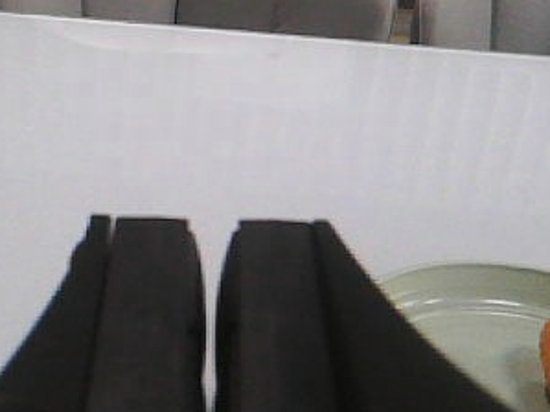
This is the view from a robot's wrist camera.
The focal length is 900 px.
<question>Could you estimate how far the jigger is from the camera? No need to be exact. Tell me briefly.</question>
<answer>I'd need a view that shows the jigger, and this one doesn't.</answer>
